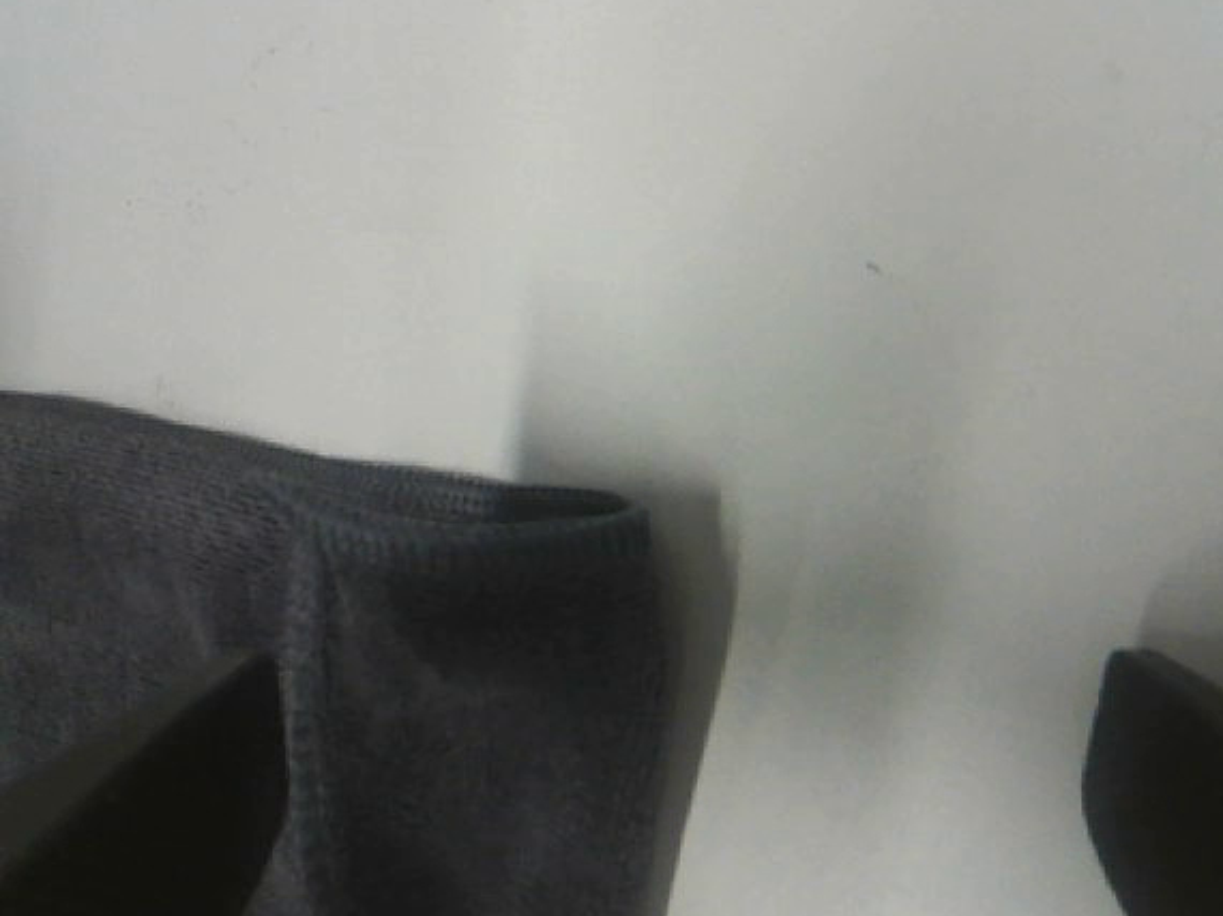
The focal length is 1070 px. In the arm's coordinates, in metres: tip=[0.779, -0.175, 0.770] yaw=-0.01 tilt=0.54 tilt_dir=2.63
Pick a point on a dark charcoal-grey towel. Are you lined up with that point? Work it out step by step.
Dark charcoal-grey towel: at (455, 627)
Spot straight below the gripper: (795, 650)
Error right in the picture: about -0.040 m
Error up in the picture: about 0.005 m
Picture right, in the arm's axes = (cos(yaw), sin(yaw)) = (cos(-0.01), sin(-0.01)) = (1.000, -0.010)
Picture up, in the arm's axes = (-sin(yaw), cos(yaw)) = (0.010, 1.000)
Move = error right * picture right + error up * picture up = -0.040 * (1.000, -0.010) + 0.005 * (0.010, 1.000) = (-0.040, 0.005) m
Goal = tip + move = (0.779, -0.175) + (-0.040, 0.005) = (0.739, -0.170) m
Length of the move = sqrt((-0.040)^2 + 0.005^2) = 0.040 m
Lined up (within 0.02 m)? 0.040 >= 0.02, so no
